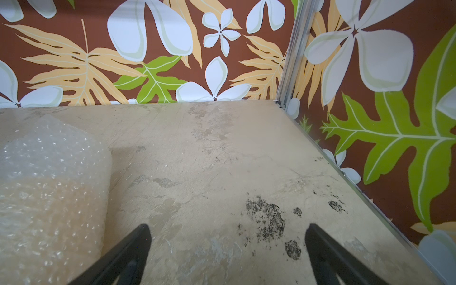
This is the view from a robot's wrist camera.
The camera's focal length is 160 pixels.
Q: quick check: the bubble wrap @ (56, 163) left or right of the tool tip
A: Left
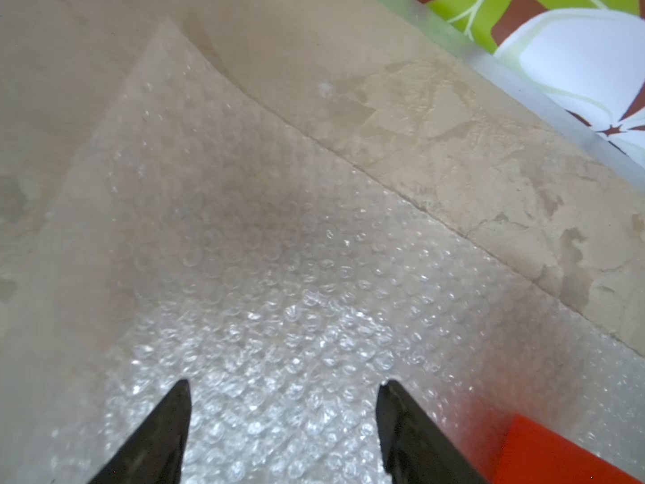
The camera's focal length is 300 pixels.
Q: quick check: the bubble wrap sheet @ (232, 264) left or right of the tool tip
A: Left
